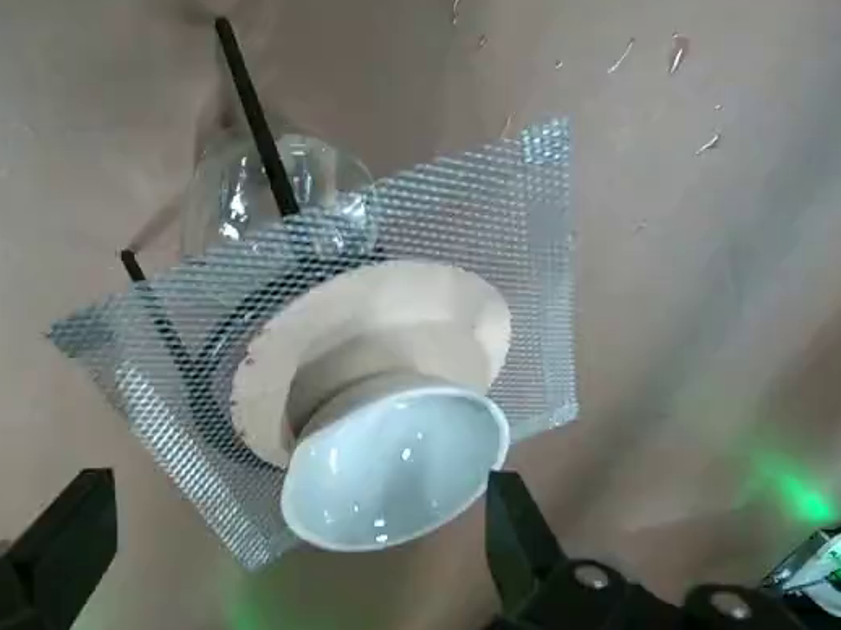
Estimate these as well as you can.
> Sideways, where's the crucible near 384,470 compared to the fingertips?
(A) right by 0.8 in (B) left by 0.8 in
A
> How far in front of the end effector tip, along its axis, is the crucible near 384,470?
0.6 in
